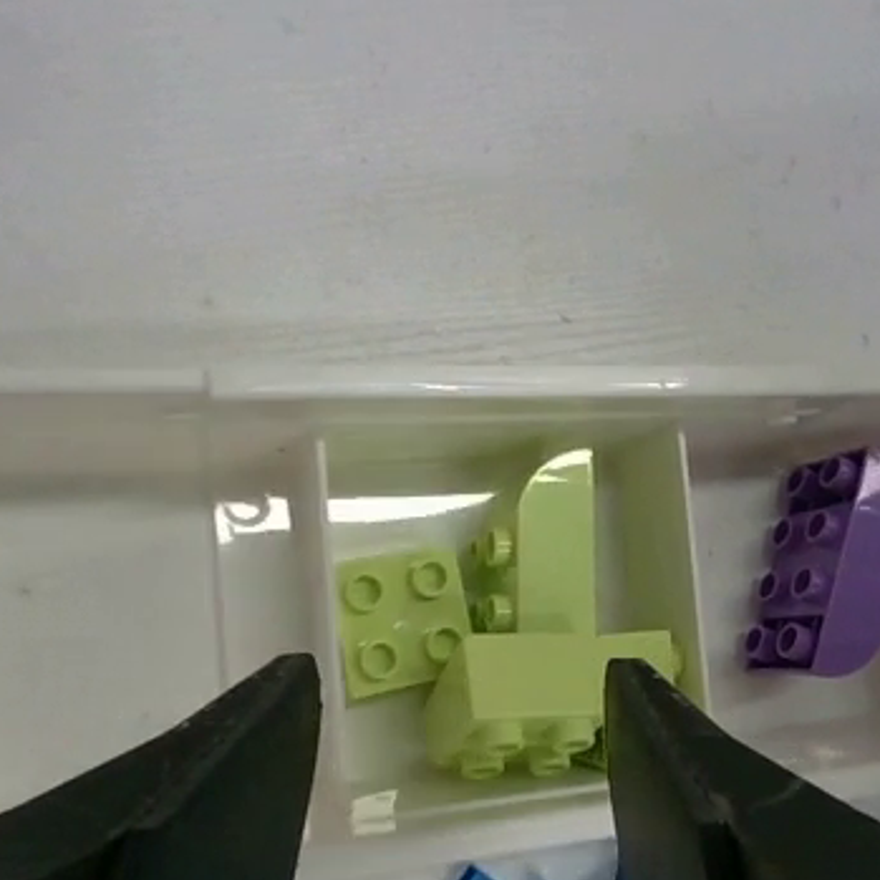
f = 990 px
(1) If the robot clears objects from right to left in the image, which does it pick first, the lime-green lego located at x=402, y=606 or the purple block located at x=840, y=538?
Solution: The purple block.
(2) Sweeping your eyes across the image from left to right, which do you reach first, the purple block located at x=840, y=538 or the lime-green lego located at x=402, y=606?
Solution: The lime-green lego.
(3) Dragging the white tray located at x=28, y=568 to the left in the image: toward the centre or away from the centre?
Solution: Away from the centre.
